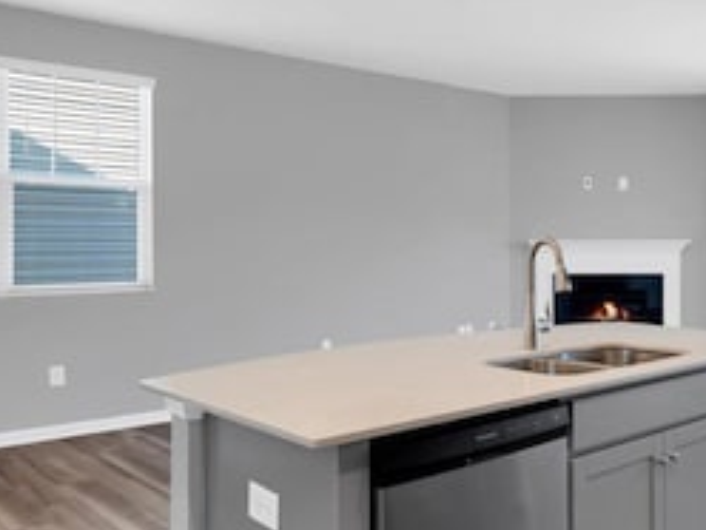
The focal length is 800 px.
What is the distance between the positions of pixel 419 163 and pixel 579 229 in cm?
176

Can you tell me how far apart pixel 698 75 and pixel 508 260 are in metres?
2.49

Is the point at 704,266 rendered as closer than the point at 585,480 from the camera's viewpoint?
No

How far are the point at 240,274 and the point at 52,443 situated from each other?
1.61m

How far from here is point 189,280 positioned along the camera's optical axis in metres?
5.84

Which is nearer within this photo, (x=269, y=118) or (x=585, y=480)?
(x=585, y=480)

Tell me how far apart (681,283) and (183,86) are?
15.7 ft

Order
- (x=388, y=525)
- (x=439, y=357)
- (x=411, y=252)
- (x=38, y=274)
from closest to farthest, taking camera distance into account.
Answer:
(x=388, y=525)
(x=439, y=357)
(x=38, y=274)
(x=411, y=252)

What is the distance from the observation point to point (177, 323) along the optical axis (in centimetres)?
580

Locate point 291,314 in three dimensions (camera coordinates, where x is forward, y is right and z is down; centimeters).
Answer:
(632, -42, 37)

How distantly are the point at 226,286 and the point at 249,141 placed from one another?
42.5 inches

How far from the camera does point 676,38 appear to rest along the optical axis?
17.1ft

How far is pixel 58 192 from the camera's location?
214 inches

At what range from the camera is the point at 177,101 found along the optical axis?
19.0 ft

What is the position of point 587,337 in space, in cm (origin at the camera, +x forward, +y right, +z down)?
(305, 93, 28)

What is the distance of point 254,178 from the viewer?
6135 millimetres

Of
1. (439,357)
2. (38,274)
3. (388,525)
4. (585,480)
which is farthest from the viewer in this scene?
(38,274)

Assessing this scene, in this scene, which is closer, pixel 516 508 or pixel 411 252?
pixel 516 508

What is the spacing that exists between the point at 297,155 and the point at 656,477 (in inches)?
177

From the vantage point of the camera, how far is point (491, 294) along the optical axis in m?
7.63

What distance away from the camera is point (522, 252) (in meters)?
7.70

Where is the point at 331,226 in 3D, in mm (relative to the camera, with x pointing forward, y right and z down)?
(6545, -126, -318)

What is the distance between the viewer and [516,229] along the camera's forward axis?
7.72 m
